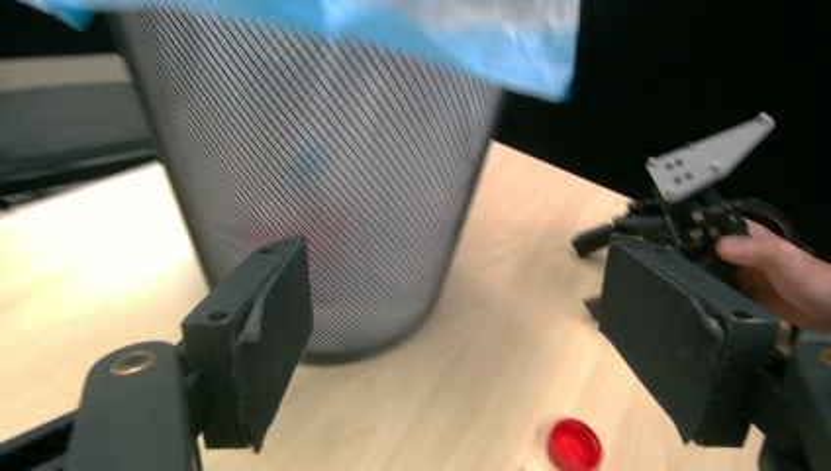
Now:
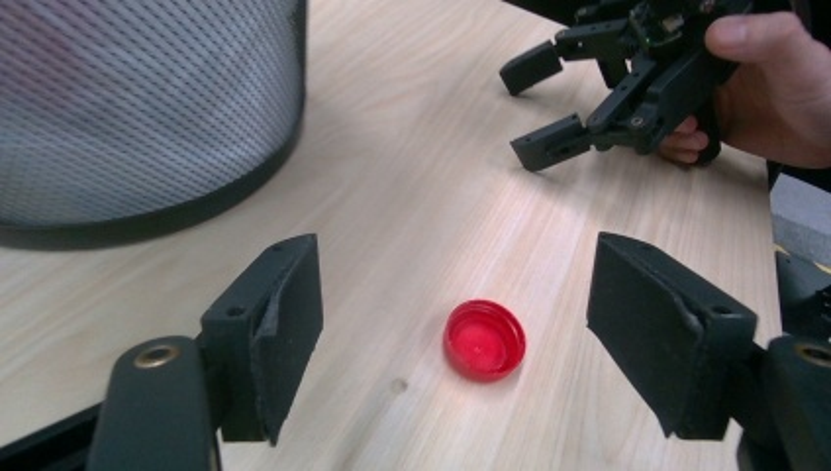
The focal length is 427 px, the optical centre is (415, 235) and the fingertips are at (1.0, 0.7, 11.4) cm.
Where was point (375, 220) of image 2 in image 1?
[493, 355]
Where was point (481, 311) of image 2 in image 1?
[570, 426]
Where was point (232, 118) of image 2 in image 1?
[400, 282]
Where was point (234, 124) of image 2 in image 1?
[400, 285]
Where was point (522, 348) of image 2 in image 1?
[600, 455]
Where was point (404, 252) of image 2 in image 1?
[514, 379]
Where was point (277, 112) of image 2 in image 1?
[428, 277]
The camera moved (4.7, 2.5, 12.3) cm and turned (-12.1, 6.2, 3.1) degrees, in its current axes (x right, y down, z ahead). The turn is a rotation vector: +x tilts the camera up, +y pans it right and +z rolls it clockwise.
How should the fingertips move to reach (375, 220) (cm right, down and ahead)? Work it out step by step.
Same point in image 1: (493, 355)
Lens distortion: small
Without the rotation = (493, 355) rotated by (12.1, -6.2, -3.1) degrees = (448, 258)
Parallax in x = 448 - 375 = 73 px
Pixels from centre = 448 - 415 = 33 px
Depth = (focal length * move right - pixels from centre * move ahead) / parallax = (427 * 4.7 - 33 * 12.3) / 73 = (2006.9 - 405.9) / 73 = 1601 / 73 = 21.9 cm
Right of the camera = (x - centre x) * depth / focal length = (375 - 415) * 21.9 / 427 = -2.1 cm
Down from the camera = (y - centre y) * depth / focal length = (220 - 235) * 21.9 / 427 = -0.8 cm
From the fingertips = (right, down, depth) - fingertips = (-2.1, -0.8, 21.9) - (1.0, 0.7, 11.4) = (-3.1, -1.5, 10.5) cm
Is that point where the fingertips would close? no
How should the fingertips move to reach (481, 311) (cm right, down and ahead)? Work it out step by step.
Same point in image 1: (570, 426)
Lens distortion: small, but there's too little parallax to triangulate reliably
Depth by eye ≈ 18.3 cm
Right of the camera = (x - centre x) * depth / focal length = (481 - 415) * 18.3 / 427 = 2.8 cm
Down from the camera = (y - centre y) * depth / focal length = (311 - 235) * 18.3 / 427 = 3.3 cm
From the fingertips = (right, down, depth) - fingertips = (2.8, 3.3, 18.3) - (1.0, 0.7, 11.4) = (1.8, 2.6, 6.9) cm
Is that point where the fingertips would close? no
